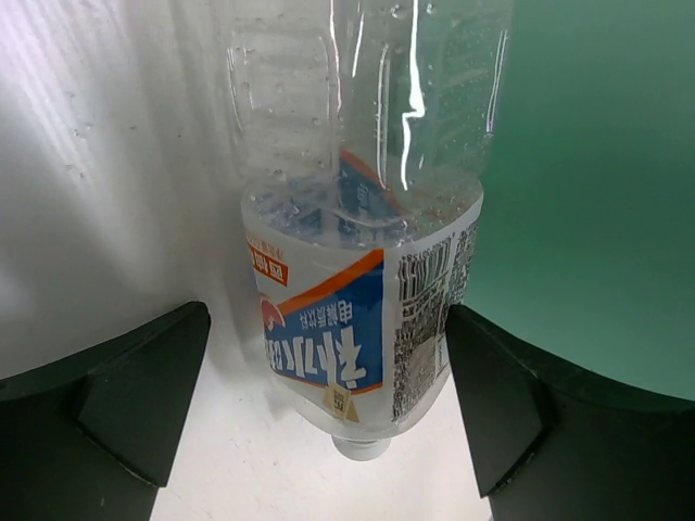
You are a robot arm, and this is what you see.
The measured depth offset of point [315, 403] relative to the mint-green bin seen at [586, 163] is 21 mm.
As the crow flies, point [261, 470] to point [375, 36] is 201 mm.
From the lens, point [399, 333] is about 124 mm away.
